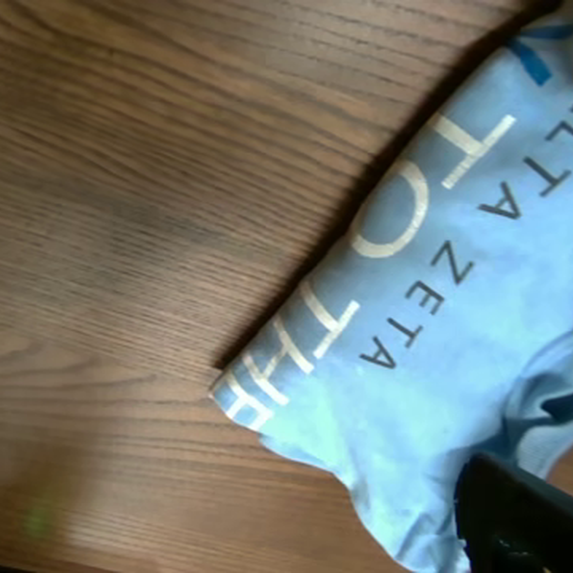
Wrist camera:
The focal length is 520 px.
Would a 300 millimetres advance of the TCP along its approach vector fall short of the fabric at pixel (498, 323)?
No
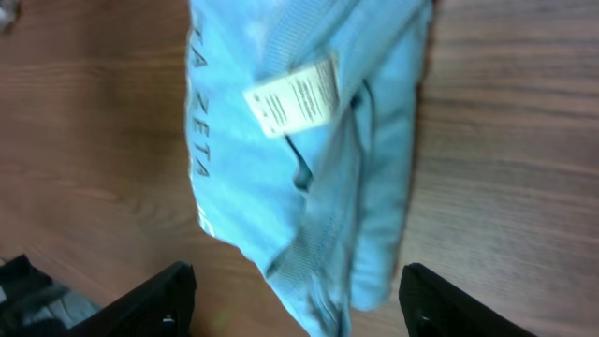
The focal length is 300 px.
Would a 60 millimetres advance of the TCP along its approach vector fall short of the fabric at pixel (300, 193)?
Yes
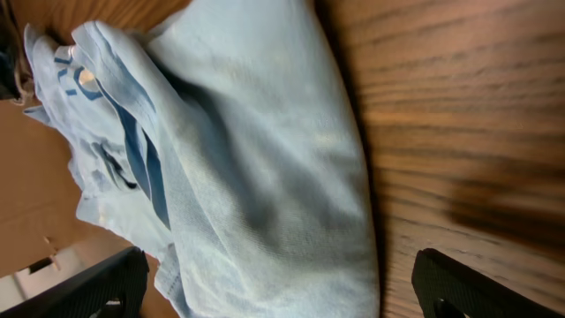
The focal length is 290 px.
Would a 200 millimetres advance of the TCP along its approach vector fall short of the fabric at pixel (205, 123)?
No
